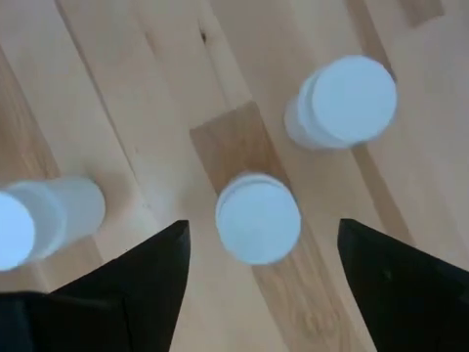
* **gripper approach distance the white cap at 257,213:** 0.025 m
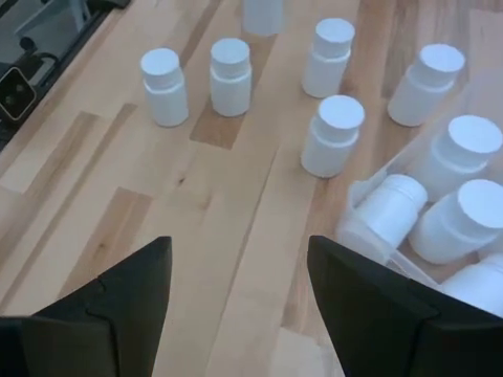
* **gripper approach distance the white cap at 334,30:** 0.252 m
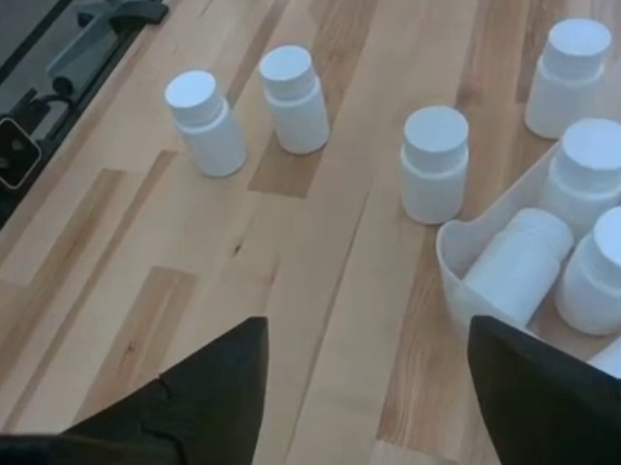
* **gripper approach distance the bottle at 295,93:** 0.253 m
